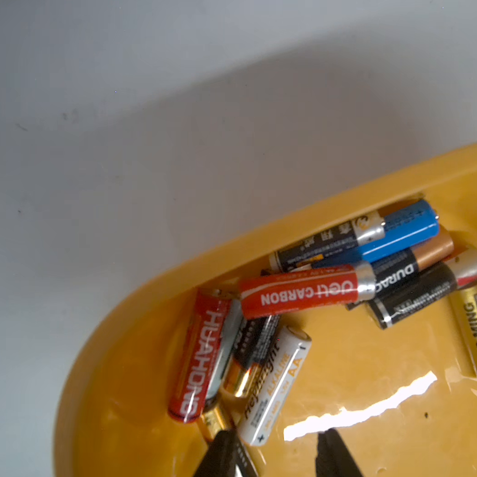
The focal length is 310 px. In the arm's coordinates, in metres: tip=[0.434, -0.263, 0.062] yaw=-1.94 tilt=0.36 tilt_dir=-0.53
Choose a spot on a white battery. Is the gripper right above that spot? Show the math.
White battery: at (287, 354)
Going straight down, the gripper lands at: (275, 392)
Error right in the image ≈ 0.006 m
Error up in the image ≈ 0.016 m
Image right, in the arm's axes = (cos(yaw), sin(yaw)) = (cos(-1.94), sin(-1.94)) = (-0.361, -0.933)
Image up, in the arm's axes = (-sin(yaw), cos(yaw)) = (0.933, -0.361)
Move = error right · image right + error up · image up = 0.006 · (-0.361, -0.933) + 0.016 · (0.933, -0.361) = (0.013, -0.011) m
New position = tip + move = (0.434, -0.263) + (0.013, -0.011) = (0.447, -0.274) m
Length of the move = √(0.013² + (-0.011)²) = 0.017 m
Lined up (within 0.02 m)? 0.017 < 0.02, so yes
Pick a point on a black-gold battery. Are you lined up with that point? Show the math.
Black-gold battery: at (473, 312)
Going straight down, the gripper lands at: (275, 392)
Error right in the image ≈ 0.082 m
Error up in the image ≈ 0.030 m
Image right, in the arm's axes = (cos(yaw), sin(yaw)) = (cos(-1.94), sin(-1.94)) = (-0.361, -0.933)
Image up, in the arm's axes = (-sin(yaw), cos(yaw)) = (0.933, -0.361)
Move = error right · image right + error up · image up = 0.082 · (-0.361, -0.933) + 0.030 · (0.933, -0.361) = (-0.002, -0.087) m
New position = tip + move = (0.434, -0.263) + (-0.002, -0.087) = (0.432, -0.350) m
Length of the move = √((-0.002)² + (-0.087)²) = 0.087 m
Lined up (within 0.02 m)? 0.087 ≥ 0.02, so no
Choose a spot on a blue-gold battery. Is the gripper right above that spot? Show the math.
Blue-gold battery: at (412, 223)
Going straight down, the gripper lands at: (275, 392)
Error right in the image ≈ 0.049 m
Error up in the image ≈ 0.063 m
Image right, in the arm's axes = (cos(yaw), sin(yaw)) = (cos(-1.94), sin(-1.94)) = (-0.361, -0.933)
Image up, in the arm's axes = (-sin(yaw), cos(yaw)) = (0.933, -0.361)
Move = error right · image right + error up · image up = 0.049 · (-0.361, -0.933) + 0.063 · (0.933, -0.361) = (0.041, -0.068) m
New position = tip + move = (0.434, -0.263) + (0.041, -0.068) = (0.475, -0.331) m
Length of the move = √(0.041² + (-0.068)²) = 0.079 m
Lined up (within 0.02 m)? 0.079 ≥ 0.02, so no
